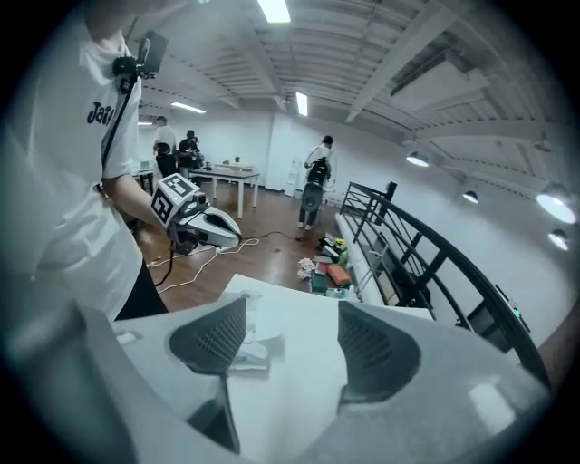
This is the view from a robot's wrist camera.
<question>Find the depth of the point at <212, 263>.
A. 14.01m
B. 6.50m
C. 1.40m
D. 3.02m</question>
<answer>C</answer>
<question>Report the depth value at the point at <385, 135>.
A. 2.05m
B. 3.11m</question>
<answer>B</answer>
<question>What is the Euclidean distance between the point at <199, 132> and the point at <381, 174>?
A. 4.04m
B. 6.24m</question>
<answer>B</answer>
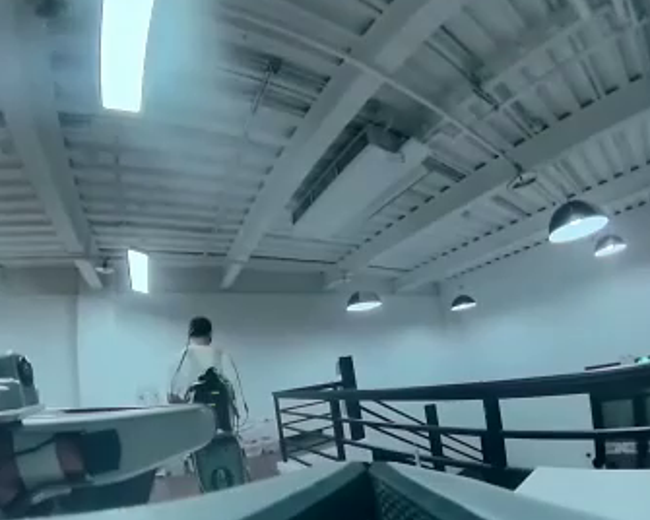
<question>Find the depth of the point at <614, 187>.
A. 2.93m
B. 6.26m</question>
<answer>A</answer>
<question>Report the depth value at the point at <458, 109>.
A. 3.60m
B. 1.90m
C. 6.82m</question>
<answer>B</answer>
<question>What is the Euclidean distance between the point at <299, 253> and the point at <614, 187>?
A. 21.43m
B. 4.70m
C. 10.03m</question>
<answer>B</answer>
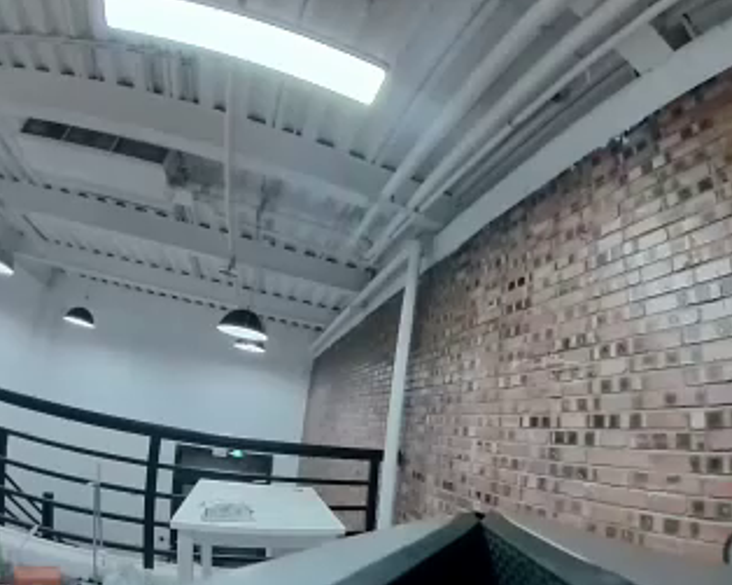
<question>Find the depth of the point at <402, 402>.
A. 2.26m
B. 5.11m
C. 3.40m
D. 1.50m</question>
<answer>A</answer>
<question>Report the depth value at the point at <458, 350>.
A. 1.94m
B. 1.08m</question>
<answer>A</answer>
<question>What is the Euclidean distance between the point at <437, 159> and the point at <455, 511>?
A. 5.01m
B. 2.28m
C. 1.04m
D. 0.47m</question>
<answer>B</answer>
